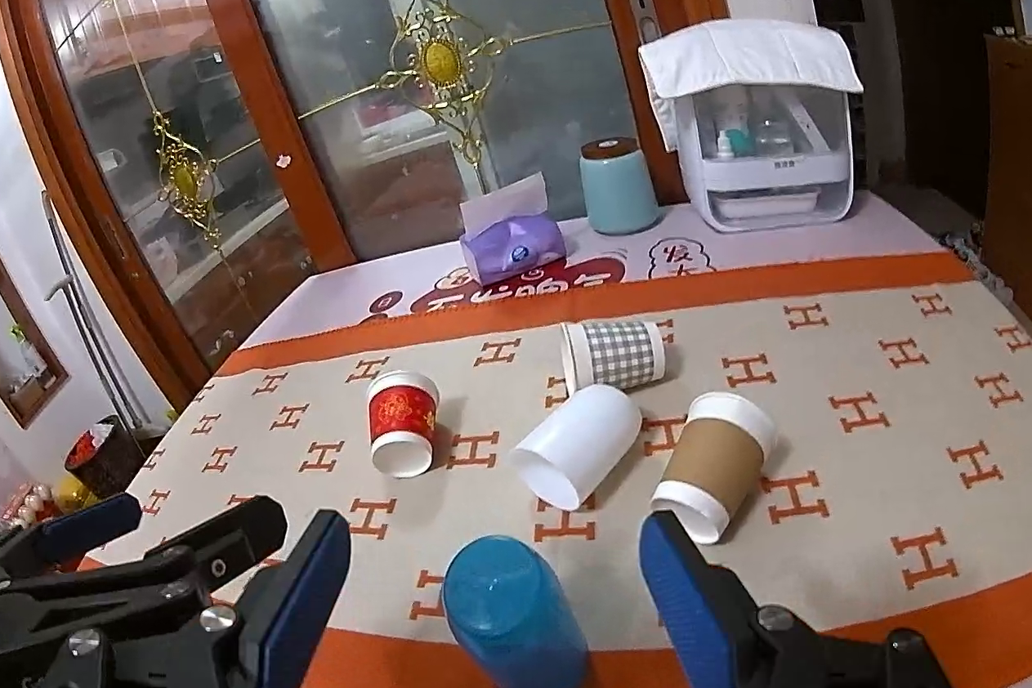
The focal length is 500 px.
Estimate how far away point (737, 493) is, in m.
0.291
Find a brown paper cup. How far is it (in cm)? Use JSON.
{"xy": [726, 443], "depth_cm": 29.9}
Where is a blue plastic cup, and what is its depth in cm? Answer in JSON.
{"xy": [503, 601], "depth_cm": 21.9}
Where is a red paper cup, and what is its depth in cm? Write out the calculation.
Location: (404, 399)
Opposite edges: (403, 371), (403, 477)
Size in the image = 477 - 371 = 106 px
Actual size ≈ 9.8 cm
Distance from the camera = focal length · actual size / size in the image = 500 · 9.8 / 106 = 46.2 cm
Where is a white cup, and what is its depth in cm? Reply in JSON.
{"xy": [567, 454], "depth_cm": 34.8}
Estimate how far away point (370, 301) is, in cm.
80.3
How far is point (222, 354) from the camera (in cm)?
148.6
